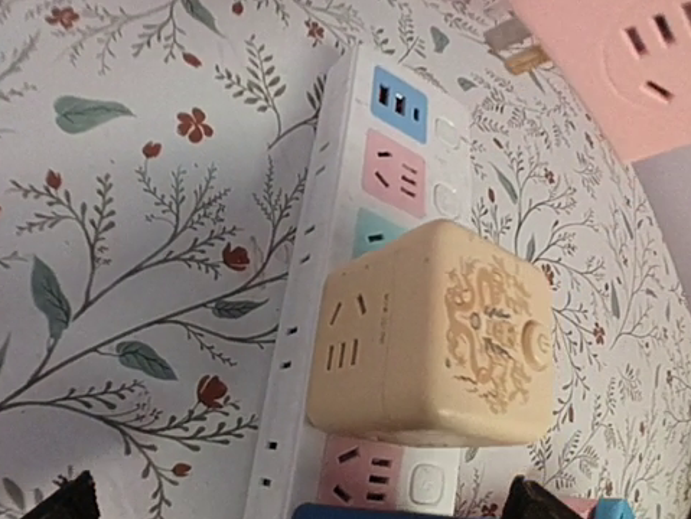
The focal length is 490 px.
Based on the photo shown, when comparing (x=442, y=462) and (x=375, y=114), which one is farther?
(x=375, y=114)

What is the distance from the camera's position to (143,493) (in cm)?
14.2

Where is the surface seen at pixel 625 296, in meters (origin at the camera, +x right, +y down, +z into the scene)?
(0.247, 0.031, 0.386)

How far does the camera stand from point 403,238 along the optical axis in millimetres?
135

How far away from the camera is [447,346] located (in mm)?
115

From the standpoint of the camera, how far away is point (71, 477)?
0.130 m

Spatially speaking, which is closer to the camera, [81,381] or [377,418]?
[377,418]

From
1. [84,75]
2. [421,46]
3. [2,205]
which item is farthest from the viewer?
[421,46]

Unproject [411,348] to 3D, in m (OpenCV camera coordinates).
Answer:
(0.016, 0.021, 0.116)

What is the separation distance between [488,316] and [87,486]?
0.346 feet

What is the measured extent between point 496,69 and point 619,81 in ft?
1.038

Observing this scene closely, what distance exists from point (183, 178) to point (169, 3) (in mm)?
99

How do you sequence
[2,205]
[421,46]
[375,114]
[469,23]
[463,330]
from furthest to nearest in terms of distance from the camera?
[469,23] > [421,46] > [375,114] > [2,205] > [463,330]

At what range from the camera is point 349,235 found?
0.185 m

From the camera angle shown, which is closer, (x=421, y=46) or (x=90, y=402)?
(x=90, y=402)

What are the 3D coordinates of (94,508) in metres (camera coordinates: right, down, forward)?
(-0.053, 0.054, 0.087)

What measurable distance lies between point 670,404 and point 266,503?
434 millimetres

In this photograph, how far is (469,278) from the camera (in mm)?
126

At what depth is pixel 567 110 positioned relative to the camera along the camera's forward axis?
0.431 m

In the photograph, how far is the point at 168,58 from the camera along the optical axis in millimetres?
198

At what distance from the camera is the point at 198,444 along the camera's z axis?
0.158 meters

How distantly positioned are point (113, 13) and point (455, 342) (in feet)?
0.659

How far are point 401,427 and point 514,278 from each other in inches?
2.16
